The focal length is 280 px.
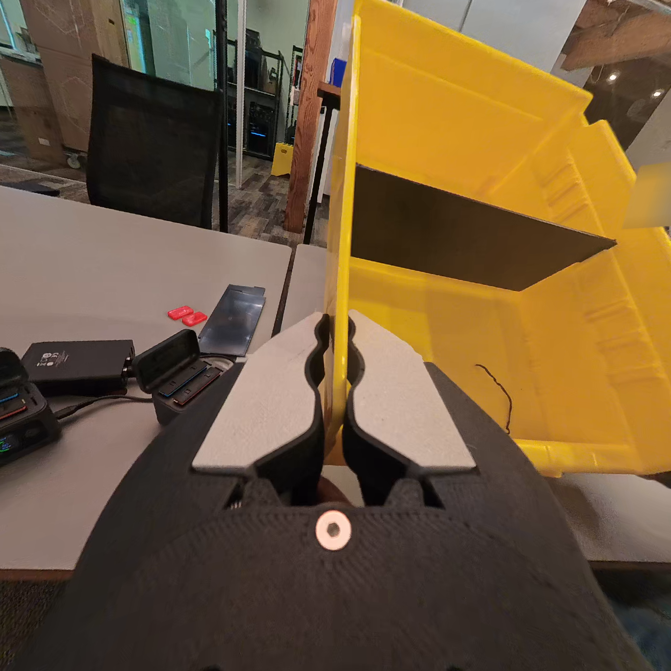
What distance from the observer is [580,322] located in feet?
0.68

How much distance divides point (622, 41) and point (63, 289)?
8.05 metres

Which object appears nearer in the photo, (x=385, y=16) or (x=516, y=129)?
(x=385, y=16)

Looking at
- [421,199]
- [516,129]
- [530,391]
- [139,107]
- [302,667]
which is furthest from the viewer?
[139,107]

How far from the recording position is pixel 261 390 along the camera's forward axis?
8.3cm

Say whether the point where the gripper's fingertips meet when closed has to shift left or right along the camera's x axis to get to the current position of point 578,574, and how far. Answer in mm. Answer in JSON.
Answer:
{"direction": "right", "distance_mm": 40}

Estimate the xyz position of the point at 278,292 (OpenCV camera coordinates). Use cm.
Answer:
(-12.4, -9.3, 60.9)

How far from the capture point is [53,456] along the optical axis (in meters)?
0.27

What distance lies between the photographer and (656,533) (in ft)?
1.11

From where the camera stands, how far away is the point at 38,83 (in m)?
2.56

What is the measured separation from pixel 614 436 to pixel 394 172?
10.65 inches

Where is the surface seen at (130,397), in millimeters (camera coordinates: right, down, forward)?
(-242, 73, 332)

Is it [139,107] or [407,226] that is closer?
[407,226]

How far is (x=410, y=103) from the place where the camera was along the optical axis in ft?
0.76

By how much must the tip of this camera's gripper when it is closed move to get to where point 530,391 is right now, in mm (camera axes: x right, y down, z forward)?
(154, 55, 80)

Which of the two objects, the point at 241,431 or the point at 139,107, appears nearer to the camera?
the point at 241,431

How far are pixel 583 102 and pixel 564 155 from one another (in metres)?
0.04

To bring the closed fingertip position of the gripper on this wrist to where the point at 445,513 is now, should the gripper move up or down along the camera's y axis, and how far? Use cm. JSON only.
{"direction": "down", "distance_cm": 4.3}

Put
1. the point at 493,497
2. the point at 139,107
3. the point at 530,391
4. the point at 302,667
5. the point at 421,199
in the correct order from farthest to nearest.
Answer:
the point at 139,107 > the point at 530,391 > the point at 421,199 > the point at 493,497 > the point at 302,667

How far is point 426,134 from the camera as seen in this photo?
0.822 ft

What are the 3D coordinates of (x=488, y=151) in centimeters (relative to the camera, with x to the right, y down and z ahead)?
(14.2, -17.1, 26.2)

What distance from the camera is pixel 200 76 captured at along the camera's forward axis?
4.41 meters

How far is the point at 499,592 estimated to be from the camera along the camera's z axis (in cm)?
4.2

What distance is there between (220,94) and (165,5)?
5.27 metres

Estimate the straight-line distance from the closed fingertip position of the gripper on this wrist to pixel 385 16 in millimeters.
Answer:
214

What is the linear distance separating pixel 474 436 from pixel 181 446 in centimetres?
7.1

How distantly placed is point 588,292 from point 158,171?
3.783 feet
